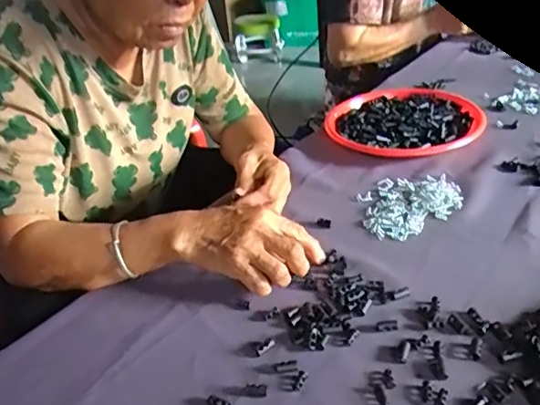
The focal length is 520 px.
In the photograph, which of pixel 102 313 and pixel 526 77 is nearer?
pixel 102 313

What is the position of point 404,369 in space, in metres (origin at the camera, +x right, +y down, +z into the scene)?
(0.110, 0.137, 0.424)

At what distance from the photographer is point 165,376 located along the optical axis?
0.451 meters

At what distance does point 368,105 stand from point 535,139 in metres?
0.255

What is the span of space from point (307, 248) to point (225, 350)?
0.438ft

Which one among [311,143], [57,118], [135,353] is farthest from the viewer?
[311,143]

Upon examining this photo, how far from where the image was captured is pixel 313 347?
45.3 cm

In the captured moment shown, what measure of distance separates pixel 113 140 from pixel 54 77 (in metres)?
0.117

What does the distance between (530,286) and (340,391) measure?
0.716ft

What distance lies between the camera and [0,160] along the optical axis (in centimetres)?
57.8

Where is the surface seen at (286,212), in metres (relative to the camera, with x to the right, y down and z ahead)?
(0.021, 0.012, 0.639)

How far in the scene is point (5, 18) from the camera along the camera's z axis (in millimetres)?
566

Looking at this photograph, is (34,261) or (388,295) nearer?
(388,295)

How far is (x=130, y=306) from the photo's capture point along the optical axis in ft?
1.740

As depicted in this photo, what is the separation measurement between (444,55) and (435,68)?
3.17 inches

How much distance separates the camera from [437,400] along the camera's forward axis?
396 millimetres

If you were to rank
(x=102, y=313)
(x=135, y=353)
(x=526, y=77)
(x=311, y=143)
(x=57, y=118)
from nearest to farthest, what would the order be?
(x=135, y=353) → (x=102, y=313) → (x=57, y=118) → (x=311, y=143) → (x=526, y=77)

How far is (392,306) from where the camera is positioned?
484 mm

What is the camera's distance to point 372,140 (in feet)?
2.443

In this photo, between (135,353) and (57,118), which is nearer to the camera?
(135,353)

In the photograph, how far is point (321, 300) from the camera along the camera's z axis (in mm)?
500

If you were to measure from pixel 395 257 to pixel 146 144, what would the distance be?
0.387 metres

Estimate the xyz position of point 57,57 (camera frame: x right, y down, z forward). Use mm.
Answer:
(-251, -171, 613)
